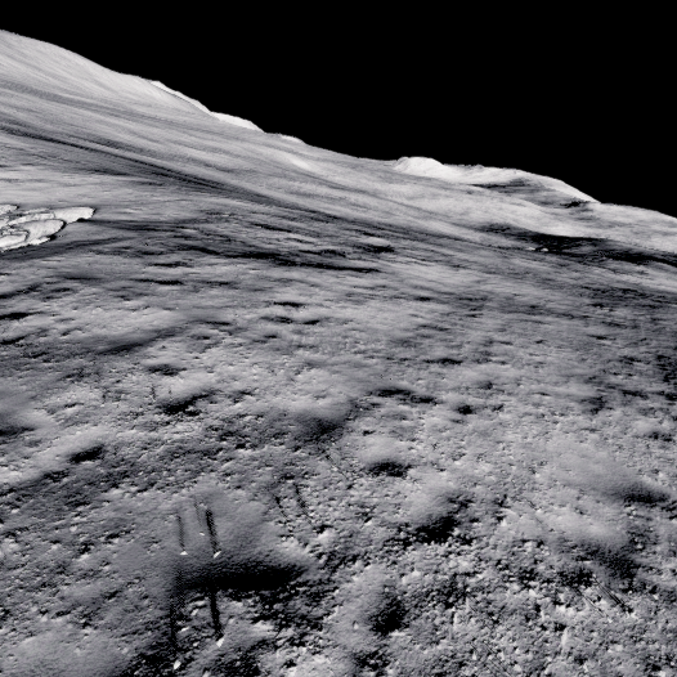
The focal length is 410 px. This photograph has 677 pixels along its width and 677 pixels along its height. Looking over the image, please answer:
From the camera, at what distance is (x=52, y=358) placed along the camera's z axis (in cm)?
725

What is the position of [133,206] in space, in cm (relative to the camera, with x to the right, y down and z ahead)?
(-912, -586, 1836)

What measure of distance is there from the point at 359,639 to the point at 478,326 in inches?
375

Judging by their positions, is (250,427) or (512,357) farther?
(512,357)

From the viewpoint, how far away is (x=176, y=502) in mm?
4736

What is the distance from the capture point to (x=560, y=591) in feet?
14.6

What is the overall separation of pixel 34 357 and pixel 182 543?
5178 millimetres

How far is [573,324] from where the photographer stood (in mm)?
13933

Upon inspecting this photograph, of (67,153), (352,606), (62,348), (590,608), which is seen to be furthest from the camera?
(67,153)

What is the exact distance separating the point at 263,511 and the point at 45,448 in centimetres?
302

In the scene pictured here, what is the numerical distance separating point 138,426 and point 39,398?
1.67 m

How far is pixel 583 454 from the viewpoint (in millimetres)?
6794

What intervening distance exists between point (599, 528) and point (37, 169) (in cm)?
2990

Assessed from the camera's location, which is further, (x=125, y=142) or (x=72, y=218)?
(x=125, y=142)

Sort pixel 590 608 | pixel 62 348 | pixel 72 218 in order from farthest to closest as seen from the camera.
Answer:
pixel 72 218
pixel 62 348
pixel 590 608

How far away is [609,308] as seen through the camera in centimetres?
1757

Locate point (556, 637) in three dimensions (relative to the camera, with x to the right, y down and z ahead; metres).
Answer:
(2.14, 2.93, 4.00)

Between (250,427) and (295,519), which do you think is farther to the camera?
(250,427)

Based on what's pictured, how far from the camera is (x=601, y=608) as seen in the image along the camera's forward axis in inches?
172

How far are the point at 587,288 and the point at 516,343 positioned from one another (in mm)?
13591

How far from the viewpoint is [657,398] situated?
30.8 feet

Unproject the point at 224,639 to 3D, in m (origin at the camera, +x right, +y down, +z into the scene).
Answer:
(-0.97, 2.56, 3.48)

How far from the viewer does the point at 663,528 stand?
221 inches
